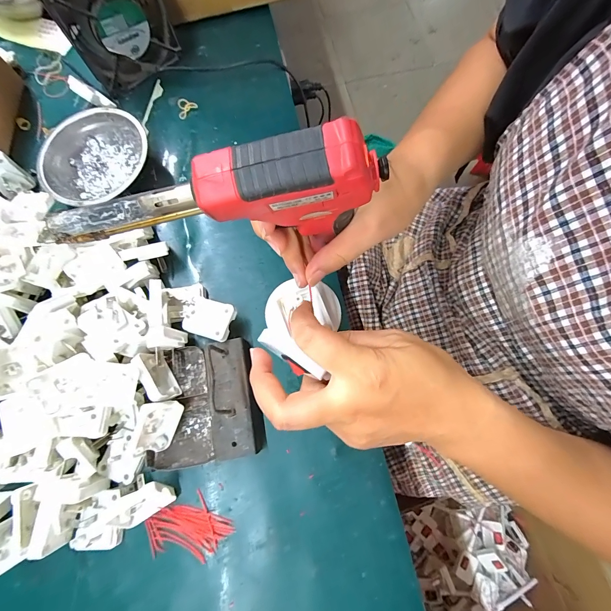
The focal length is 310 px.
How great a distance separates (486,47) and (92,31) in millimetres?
440

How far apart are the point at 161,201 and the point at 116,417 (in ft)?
0.753

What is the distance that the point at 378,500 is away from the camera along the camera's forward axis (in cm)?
29.5

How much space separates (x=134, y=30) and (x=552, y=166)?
47.9cm

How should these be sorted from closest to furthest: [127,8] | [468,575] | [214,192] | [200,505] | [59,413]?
1. [214,192]
2. [59,413]
3. [200,505]
4. [127,8]
5. [468,575]

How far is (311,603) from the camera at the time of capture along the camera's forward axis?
0.272 meters

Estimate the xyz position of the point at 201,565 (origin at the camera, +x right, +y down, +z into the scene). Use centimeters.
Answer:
(-9.3, 23.4, 28.0)

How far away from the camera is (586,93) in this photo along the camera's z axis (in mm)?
178

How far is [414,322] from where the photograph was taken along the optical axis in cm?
37.2

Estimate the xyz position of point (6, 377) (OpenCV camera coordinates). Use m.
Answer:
(-0.264, 0.064, 0.276)

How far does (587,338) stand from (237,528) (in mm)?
312

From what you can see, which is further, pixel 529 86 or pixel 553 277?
pixel 529 86

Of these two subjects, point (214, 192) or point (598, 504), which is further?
point (598, 504)

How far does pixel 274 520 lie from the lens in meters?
0.289

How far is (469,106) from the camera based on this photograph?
268 mm

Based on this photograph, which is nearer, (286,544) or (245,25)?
(286,544)

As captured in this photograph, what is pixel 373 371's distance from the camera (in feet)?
0.590

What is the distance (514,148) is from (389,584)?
0.370 metres

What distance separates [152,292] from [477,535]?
758 millimetres

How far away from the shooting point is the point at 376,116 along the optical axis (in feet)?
4.615

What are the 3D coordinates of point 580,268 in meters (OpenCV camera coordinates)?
(0.161, -0.022, 0.183)

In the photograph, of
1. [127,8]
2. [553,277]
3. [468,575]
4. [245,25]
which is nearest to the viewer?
[553,277]

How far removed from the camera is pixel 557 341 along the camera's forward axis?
0.197 metres
